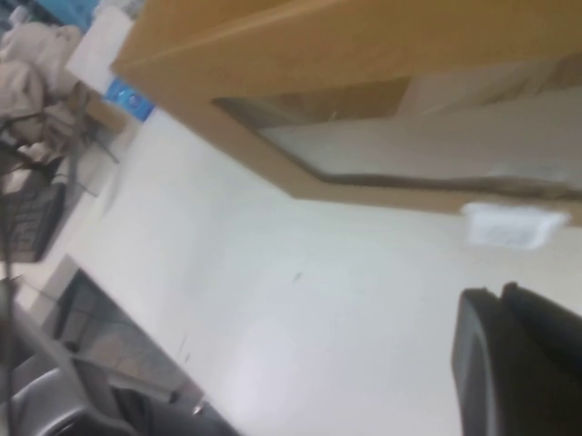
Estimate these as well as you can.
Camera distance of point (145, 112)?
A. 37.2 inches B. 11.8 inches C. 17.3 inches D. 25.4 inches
A.
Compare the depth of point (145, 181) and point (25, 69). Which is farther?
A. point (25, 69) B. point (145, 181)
A.
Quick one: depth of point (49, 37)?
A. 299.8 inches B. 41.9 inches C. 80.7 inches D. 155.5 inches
B.
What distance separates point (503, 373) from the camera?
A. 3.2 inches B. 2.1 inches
A.
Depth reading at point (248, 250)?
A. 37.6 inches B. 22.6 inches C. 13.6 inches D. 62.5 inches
B.
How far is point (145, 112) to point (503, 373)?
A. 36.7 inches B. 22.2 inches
A.
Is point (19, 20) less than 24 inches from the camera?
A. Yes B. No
B.
